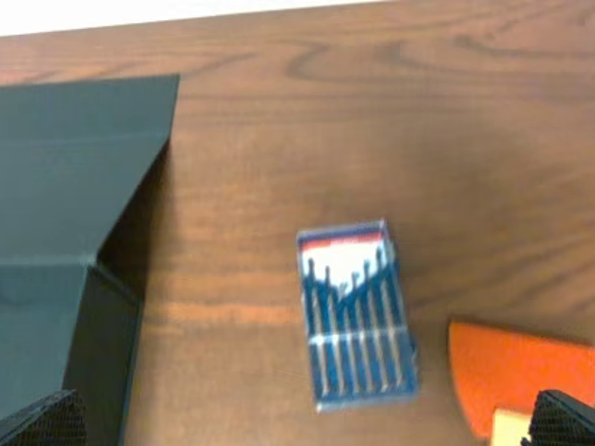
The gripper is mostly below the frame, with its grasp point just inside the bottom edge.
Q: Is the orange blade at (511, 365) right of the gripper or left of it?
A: Right, as far as I can tell.
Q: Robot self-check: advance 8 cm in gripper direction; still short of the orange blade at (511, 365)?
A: Yes.
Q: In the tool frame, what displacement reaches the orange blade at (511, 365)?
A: The gripper should go 13.6 cm to the right, 12.1 cm down and 17.9 cm forward.
